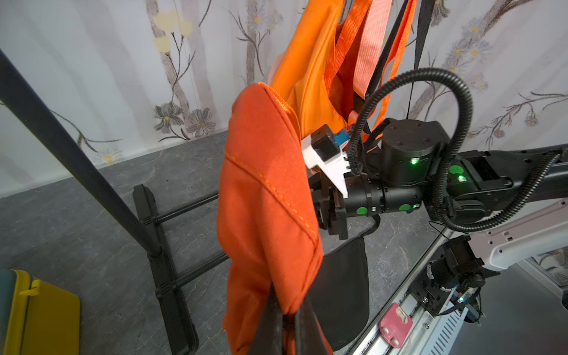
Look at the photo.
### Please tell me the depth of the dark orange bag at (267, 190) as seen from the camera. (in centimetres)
8.6 cm

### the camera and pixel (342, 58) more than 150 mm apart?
Yes

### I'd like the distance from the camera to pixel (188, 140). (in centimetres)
67.6 cm

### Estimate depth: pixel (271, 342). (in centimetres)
6.1 cm

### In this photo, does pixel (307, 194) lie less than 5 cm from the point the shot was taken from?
No

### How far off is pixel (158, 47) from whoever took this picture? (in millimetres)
527 mm

